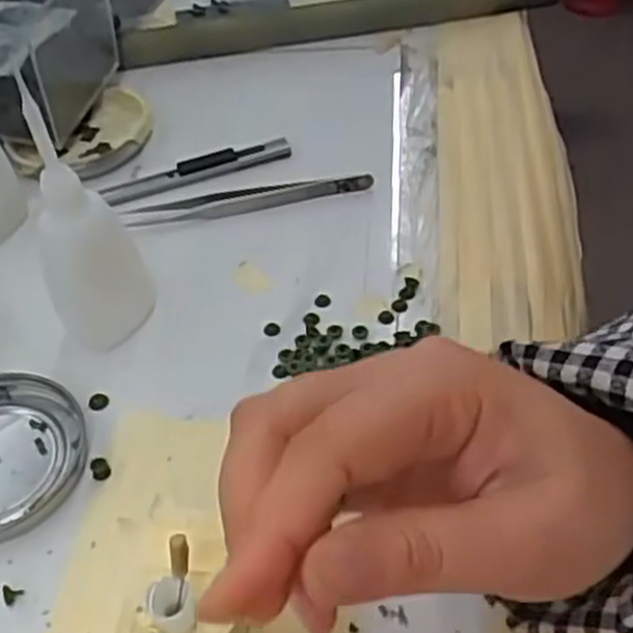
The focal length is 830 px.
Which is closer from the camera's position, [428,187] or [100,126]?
[428,187]

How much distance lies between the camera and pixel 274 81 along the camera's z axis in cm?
53.4

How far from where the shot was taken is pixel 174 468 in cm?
32.8

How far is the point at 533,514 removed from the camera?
19.1 cm

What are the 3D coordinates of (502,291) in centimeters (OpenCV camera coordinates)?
(8.3, -1.0, 37.3)

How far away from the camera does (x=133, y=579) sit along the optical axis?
26.0cm

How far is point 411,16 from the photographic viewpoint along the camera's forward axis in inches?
21.33

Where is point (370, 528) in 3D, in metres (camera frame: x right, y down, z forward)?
(0.012, 0.047, 0.180)

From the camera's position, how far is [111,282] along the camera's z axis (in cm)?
35.6

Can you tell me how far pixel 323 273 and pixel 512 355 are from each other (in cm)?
15.8

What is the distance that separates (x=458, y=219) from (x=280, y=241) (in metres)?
0.086

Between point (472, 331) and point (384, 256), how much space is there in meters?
0.065

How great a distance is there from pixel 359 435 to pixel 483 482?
0.123ft

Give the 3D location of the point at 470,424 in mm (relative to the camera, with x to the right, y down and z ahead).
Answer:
(37, 27, 197)

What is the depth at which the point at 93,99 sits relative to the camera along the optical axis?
50.9 cm

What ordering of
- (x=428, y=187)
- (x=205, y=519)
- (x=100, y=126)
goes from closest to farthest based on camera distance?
(x=205, y=519), (x=428, y=187), (x=100, y=126)

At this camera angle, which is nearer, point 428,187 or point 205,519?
point 205,519

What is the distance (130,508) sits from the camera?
0.312 m

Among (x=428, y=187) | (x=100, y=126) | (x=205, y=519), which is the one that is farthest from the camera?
(x=100, y=126)

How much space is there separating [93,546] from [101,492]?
0.023 m

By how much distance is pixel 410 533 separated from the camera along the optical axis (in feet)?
0.596

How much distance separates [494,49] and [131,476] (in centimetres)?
35.2
